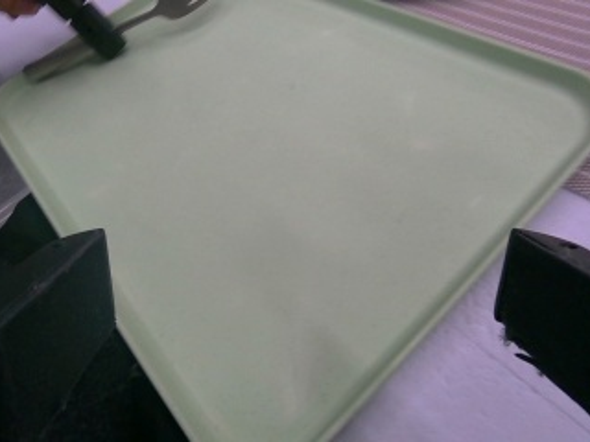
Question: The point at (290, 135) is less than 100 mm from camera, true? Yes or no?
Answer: No

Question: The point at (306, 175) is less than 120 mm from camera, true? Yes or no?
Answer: No

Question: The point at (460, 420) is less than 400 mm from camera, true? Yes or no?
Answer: Yes

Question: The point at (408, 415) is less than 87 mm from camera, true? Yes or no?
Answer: No

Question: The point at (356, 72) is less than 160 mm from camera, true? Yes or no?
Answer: No

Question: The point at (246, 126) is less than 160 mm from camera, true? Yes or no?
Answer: No

